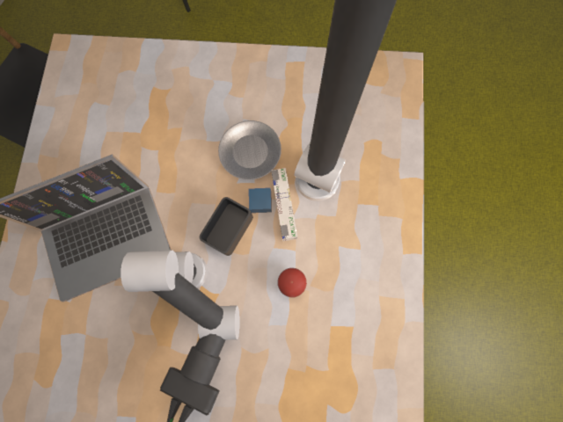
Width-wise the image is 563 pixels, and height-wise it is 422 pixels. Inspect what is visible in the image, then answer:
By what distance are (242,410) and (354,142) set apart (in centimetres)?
77.8

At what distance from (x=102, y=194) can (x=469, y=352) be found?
1.792m

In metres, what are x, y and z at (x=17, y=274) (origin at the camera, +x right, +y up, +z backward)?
(-0.731, -0.176, -0.992)

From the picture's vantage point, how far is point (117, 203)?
1015 millimetres

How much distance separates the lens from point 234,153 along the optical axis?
1.044m

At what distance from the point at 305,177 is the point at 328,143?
0.191 meters

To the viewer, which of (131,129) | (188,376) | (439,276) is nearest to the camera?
(188,376)

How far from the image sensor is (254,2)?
7.414ft

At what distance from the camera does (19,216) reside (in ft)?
2.963

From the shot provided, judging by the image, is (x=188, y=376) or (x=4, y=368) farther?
(x=4, y=368)

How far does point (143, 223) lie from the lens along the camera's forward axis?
998 mm

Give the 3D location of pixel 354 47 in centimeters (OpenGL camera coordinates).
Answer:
(9.4, 21.0, -46.2)

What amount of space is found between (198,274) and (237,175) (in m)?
0.293

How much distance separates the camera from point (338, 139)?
700mm

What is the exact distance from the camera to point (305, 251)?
3.216ft

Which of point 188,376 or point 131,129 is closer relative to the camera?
point 188,376

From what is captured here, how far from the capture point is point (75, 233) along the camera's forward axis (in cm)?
99.9
